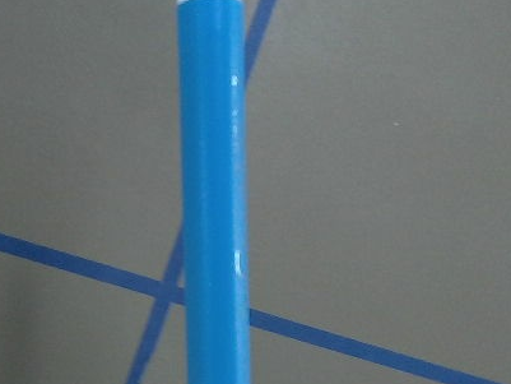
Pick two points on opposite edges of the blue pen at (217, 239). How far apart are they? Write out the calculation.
True span: about 1.4 cm
Edges: (185, 240), (247, 239)
Span in the image = sqrt((247 - 185)^2 + (240 - 239)^2) = 62 px
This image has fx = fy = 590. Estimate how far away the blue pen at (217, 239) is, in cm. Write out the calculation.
Distance from the camera = focal length * true span / span in the image = 590 * 1.4 / 62 = 13.3 cm
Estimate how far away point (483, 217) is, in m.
0.369
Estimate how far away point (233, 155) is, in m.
0.129
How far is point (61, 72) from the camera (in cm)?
34.3
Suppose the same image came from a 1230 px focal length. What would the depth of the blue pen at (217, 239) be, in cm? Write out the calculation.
Distance from the camera = focal length * true span / span in the image = 1230 * 1.4 / 62 = 27.8 cm
